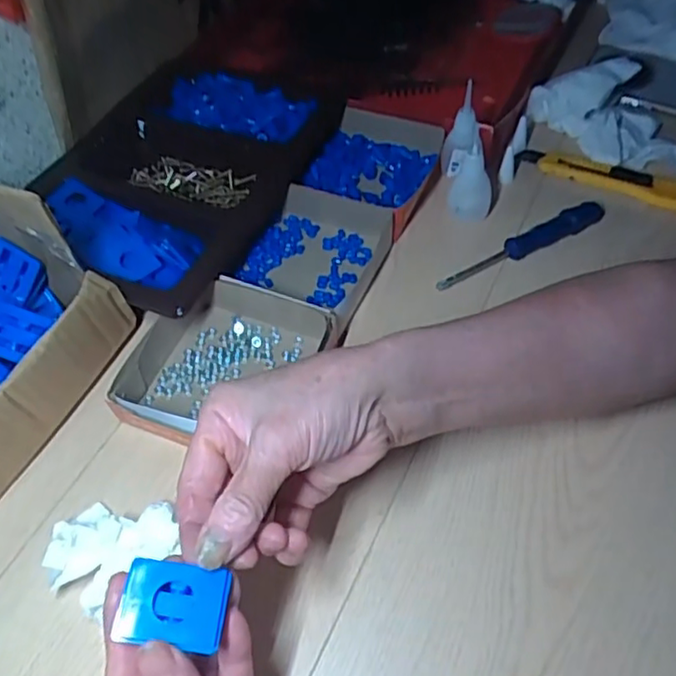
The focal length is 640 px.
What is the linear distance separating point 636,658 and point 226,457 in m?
0.24

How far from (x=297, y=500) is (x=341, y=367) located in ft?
0.27

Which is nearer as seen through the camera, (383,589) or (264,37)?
(383,589)

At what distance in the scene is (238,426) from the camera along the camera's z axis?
1.046ft

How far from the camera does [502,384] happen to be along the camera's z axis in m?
0.35

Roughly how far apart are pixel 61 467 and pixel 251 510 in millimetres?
202

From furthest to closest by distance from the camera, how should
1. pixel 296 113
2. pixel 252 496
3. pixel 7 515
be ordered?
pixel 296 113 → pixel 7 515 → pixel 252 496

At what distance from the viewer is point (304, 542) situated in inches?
12.15

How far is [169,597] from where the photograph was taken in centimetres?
28.4

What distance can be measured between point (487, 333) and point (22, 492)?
1.036 feet

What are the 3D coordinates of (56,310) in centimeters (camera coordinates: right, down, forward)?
(-21.3, -2.1, 48.4)

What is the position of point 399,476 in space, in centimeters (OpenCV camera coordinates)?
(3.9, 8.8, 40.9)

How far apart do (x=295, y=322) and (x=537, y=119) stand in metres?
0.34

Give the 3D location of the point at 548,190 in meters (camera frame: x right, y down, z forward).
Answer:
(0.188, -0.132, 0.572)

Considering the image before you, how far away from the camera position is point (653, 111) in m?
0.62

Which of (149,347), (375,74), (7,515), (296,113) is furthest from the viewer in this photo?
(375,74)

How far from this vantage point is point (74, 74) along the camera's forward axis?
547mm

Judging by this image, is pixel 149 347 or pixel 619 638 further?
pixel 149 347

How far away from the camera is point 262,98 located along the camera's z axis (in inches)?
23.38

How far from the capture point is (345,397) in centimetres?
30.4

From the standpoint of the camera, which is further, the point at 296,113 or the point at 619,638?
the point at 296,113

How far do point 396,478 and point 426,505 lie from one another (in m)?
0.02

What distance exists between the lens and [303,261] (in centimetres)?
53.1
